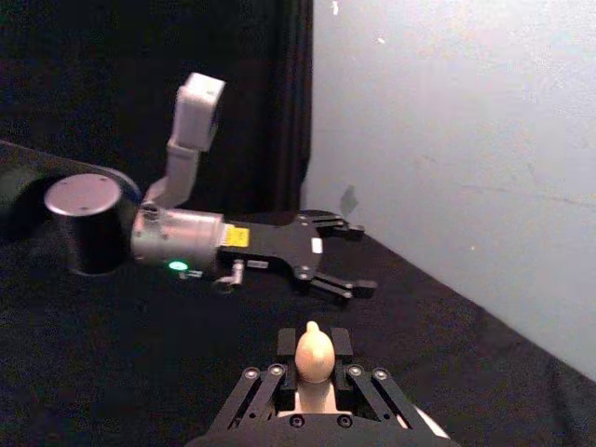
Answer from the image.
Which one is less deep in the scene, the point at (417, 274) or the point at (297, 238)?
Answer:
point at (297, 238)
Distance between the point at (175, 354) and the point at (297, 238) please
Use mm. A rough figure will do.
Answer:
180
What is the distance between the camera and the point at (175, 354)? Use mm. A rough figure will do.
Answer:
386
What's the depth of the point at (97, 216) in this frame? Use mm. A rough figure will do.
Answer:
302
